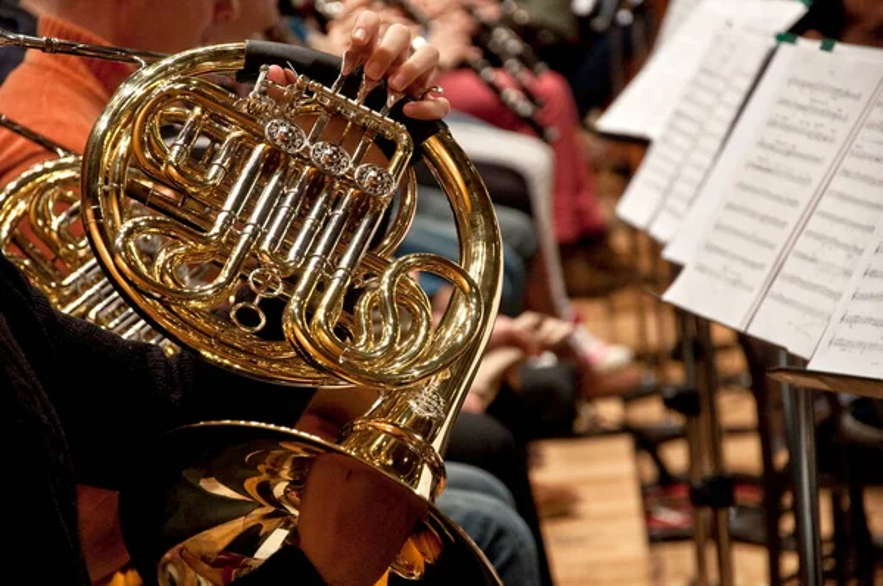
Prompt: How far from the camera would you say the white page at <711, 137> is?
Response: Maybe 222.5 cm.

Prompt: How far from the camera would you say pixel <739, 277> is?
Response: Maybe 200.9 cm.

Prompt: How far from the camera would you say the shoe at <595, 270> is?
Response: Maybe 406.0 cm.

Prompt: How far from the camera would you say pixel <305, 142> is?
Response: Maybe 179.2 cm.

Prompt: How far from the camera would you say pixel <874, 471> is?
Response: Maybe 222.6 cm.

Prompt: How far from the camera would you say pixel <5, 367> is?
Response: Maybe 164.0 cm.

